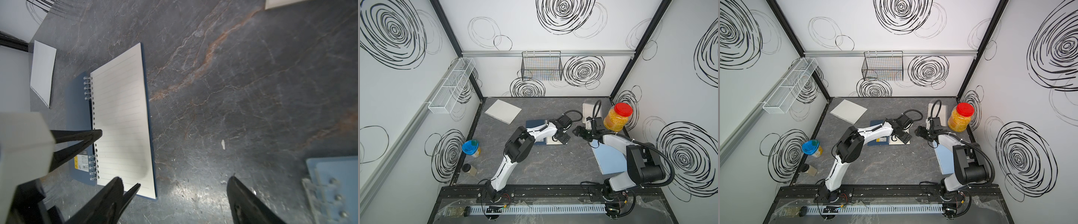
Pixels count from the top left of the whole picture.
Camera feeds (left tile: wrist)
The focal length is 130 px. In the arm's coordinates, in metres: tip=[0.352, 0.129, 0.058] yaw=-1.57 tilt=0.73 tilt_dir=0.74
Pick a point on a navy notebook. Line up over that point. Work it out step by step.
Navy notebook: pixel (79, 116)
Going straight down, the gripper lands at: (199, 163)
Error right in the image ≈ -0.288 m
Error up in the image ≈ 0.047 m
Image right, in the arm's axes = (cos(yaw), sin(yaw)) = (cos(-1.57), sin(-1.57)) = (0.001, -1.000)
Image up, in the arm's axes = (-sin(yaw), cos(yaw)) = (1.000, 0.001)
Move = error right × image right + error up × image up = -0.288 × (0.001, -1.000) + 0.047 × (1.000, 0.001) = (0.047, 0.288) m
Target = tip + move = (0.352, 0.129) + (0.047, 0.288) = (0.399, 0.417) m
Length of the move = √(0.047² + 0.288²) = 0.292 m
Lined up to begin with (within 0.02 m)? 0.292 ≥ 0.02, so no
